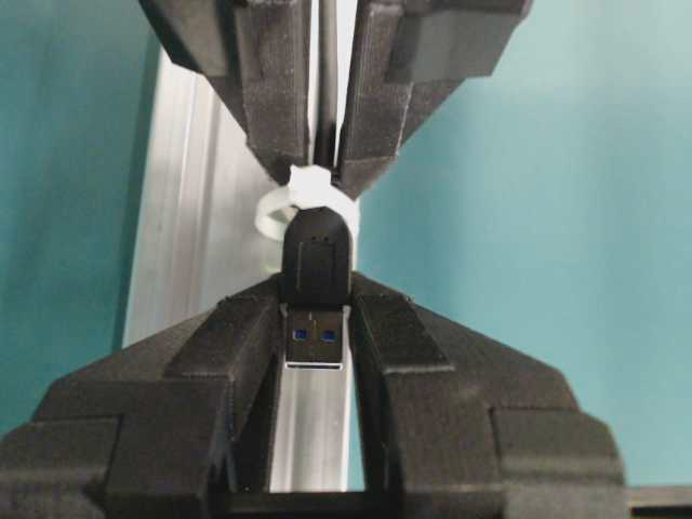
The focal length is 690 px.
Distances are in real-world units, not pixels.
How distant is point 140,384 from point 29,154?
0.509 ft

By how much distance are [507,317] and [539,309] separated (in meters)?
0.011

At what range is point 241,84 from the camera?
11.5 cm

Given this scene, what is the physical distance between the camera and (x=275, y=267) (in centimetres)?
19.0

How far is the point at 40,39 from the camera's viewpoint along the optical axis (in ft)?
0.734

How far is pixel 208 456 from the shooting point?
2.79 inches

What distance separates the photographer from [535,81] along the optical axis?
0.237 metres

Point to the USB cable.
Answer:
[316, 254]

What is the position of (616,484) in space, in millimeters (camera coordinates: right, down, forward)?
(28, 22, 67)

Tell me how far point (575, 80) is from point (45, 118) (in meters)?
0.177

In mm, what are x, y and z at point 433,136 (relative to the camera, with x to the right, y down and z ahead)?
(33, -40, 228)

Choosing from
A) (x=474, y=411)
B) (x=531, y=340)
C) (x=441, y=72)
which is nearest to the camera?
(x=474, y=411)

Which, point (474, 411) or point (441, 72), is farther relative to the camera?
point (441, 72)

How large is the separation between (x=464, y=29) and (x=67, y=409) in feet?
0.248

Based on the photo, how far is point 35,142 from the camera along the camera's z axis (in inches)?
8.42

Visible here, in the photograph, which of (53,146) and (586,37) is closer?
(53,146)

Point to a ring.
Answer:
(294, 199)

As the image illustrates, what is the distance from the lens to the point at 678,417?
8.22 inches

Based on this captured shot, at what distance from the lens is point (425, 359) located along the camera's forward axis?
89 mm
